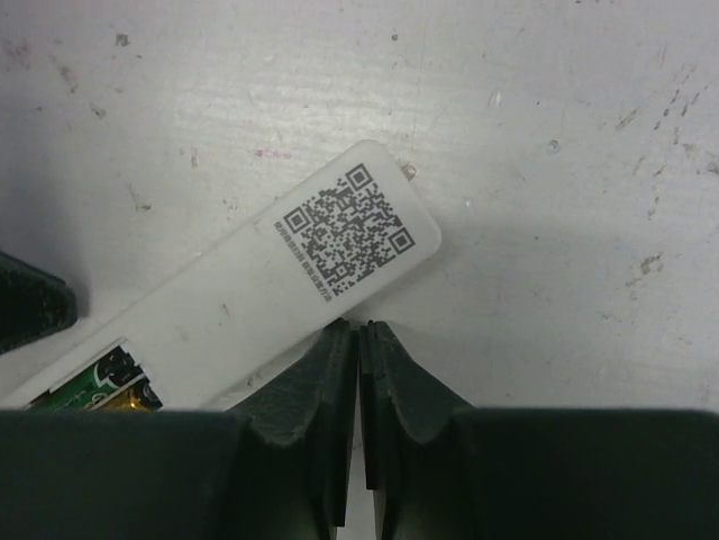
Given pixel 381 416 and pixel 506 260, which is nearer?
pixel 381 416

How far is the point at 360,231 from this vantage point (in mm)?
128

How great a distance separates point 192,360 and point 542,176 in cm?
11.3

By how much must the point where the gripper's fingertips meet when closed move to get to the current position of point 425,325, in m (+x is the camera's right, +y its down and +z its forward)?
(0.021, -0.001, 0.001)

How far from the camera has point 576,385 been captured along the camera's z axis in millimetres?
149

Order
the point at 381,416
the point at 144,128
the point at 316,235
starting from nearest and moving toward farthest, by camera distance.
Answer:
the point at 381,416 → the point at 316,235 → the point at 144,128

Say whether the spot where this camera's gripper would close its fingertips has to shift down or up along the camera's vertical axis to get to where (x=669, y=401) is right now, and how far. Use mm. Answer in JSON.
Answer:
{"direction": "down", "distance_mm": 22}

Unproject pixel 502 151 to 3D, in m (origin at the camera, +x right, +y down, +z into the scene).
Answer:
(0.042, -0.035, 0.142)

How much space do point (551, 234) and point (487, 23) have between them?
64 millimetres

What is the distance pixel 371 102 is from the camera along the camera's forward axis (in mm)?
143

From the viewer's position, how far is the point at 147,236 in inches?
6.03

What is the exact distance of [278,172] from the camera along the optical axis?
5.82 inches

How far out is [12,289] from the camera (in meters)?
0.134

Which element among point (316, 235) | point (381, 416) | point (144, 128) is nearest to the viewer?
point (381, 416)

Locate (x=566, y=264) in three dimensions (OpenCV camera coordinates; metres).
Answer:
(0.062, -0.002, 0.145)

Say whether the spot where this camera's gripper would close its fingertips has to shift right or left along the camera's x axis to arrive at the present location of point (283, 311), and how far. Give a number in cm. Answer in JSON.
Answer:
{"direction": "left", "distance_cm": 2.0}

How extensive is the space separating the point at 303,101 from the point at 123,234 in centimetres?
7.0

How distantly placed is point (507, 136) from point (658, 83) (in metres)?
0.045

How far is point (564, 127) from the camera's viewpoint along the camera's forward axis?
14.0cm

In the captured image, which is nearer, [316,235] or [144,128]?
[316,235]

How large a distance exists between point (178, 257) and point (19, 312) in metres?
0.045

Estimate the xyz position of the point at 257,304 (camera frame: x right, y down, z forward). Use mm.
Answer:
(-27, 9, 132)

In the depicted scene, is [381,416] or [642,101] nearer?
[381,416]

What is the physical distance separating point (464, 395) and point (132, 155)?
127 millimetres

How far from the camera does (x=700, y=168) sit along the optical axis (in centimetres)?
13.9

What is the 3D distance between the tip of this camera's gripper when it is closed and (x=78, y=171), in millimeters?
100

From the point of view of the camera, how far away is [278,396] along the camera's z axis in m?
0.086
